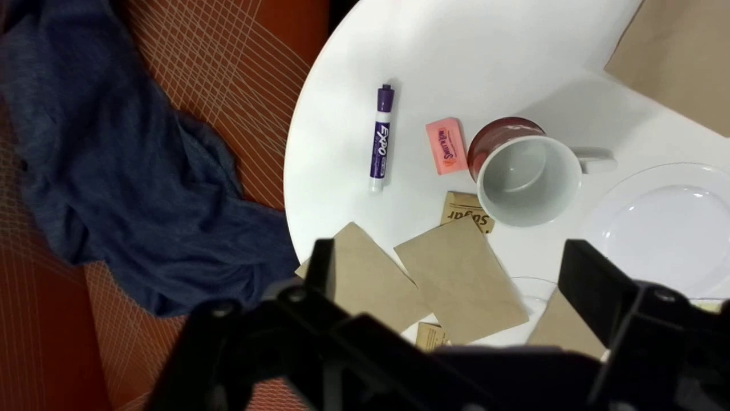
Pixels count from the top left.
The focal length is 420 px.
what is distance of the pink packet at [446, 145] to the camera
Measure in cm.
Approx. 46 centimeters
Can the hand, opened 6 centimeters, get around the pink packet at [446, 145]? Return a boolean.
True
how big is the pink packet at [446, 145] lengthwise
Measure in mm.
Approx. 61 millimeters
